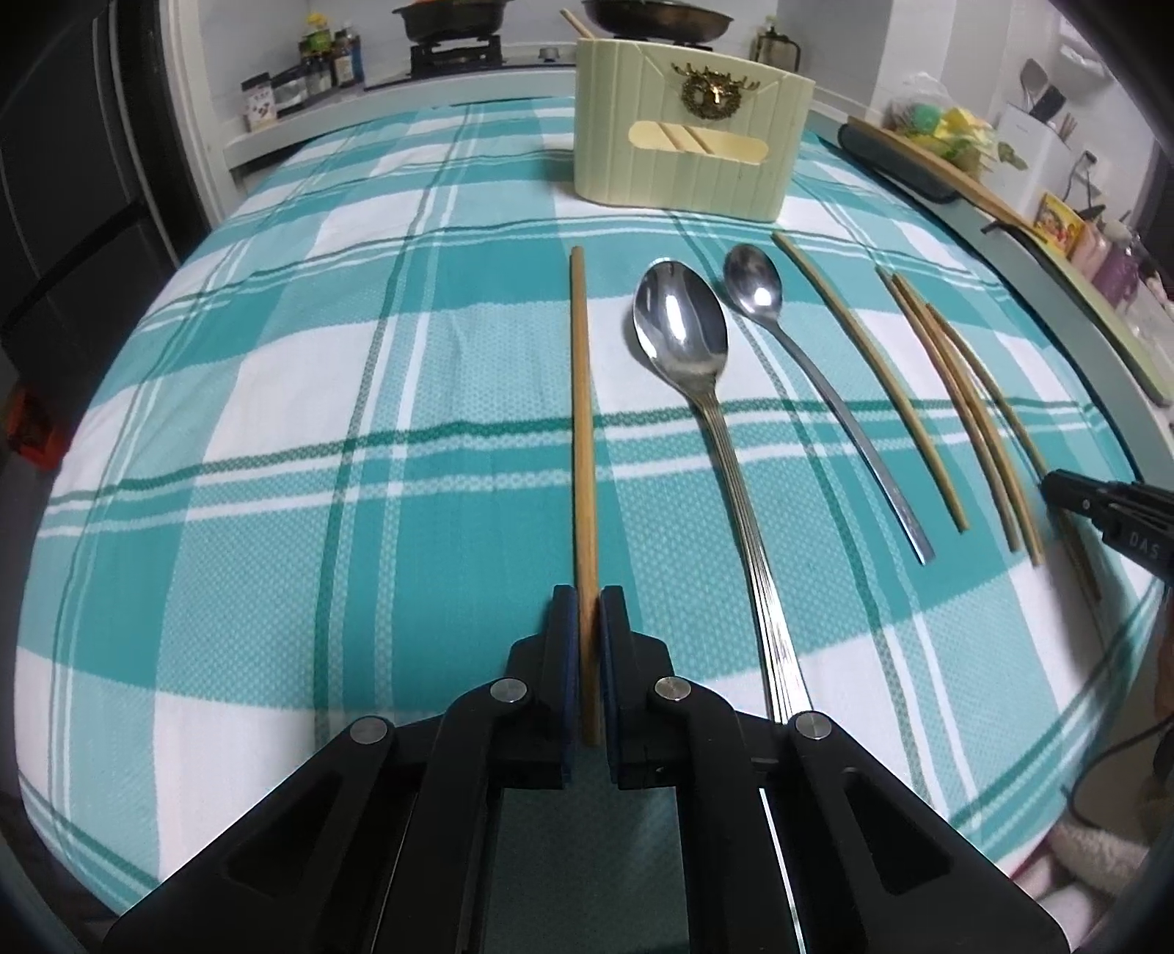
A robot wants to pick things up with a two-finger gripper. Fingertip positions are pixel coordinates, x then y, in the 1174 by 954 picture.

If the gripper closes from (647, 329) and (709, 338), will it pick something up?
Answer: No

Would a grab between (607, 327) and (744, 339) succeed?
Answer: Yes

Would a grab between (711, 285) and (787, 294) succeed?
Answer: Yes

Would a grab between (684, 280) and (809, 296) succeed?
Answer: Yes

